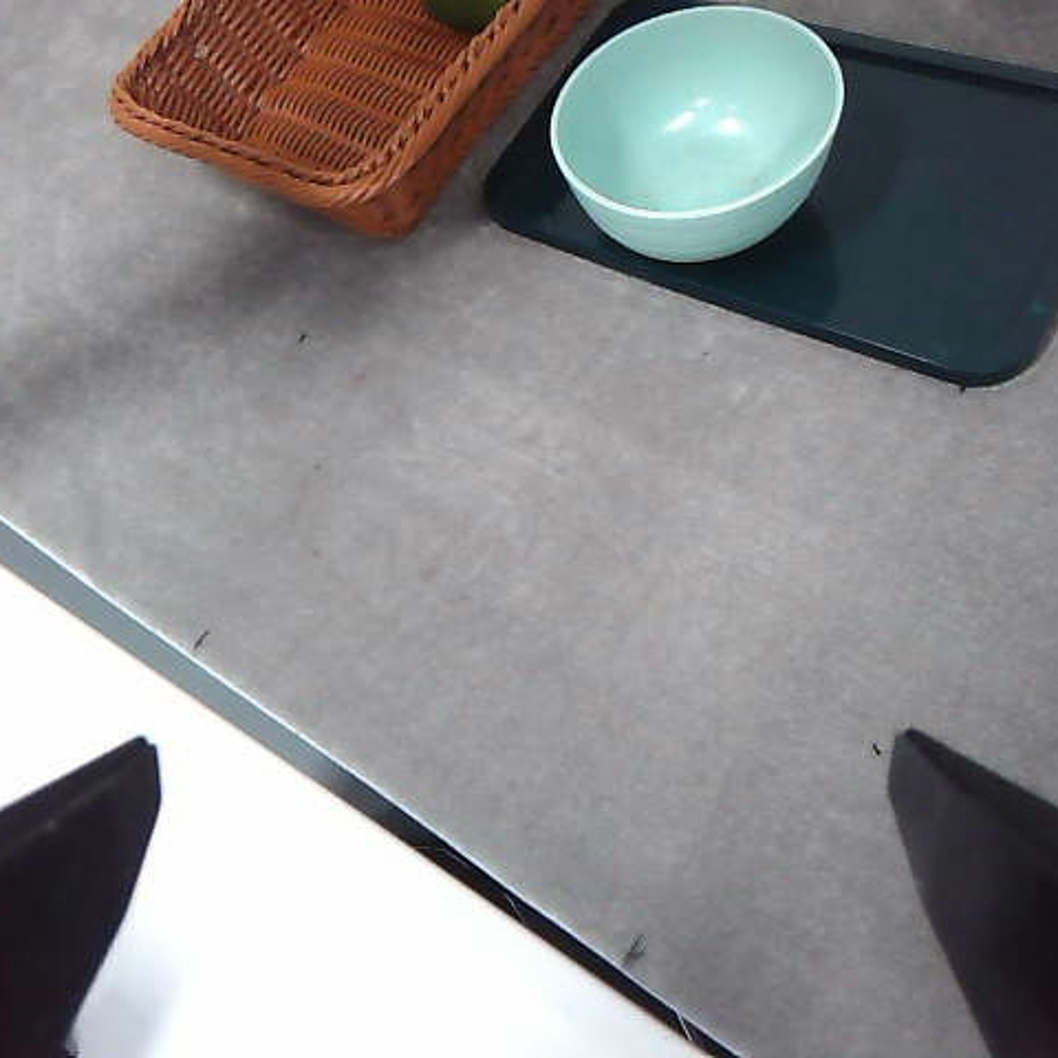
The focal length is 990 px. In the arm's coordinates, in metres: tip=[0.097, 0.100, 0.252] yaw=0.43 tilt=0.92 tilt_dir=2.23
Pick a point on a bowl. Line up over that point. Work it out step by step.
Bowl: at (695, 122)
Spot straight below the gripper: (732, 969)
Error right in the image: about 0.021 m (as if seen from straight overhead; perspective puts the point's pixel left of the landing spot)
Error up in the image: about 0.361 m
Image right, in the arm's axes = (cos(yaw), sin(yaw)) = (cos(0.43), sin(0.43)) = (0.909, 0.417)
Image up, in the arm's axes = (-sin(yaw), cos(yaw)) = (-0.417, 0.909)
Move = error right * image right + error up * image up = 0.021 * (0.909, 0.417) + 0.361 * (-0.417, 0.909) = (-0.131, 0.337) m
Target = tip + move = (0.097, 0.100) + (-0.131, 0.337) = (-0.034, 0.437) m
Length of the move = sqrt((-0.131)^2 + 0.337^2) = 0.362 m
Lined up to begin with (within 0.02 m)? 0.362 >= 0.02, so no
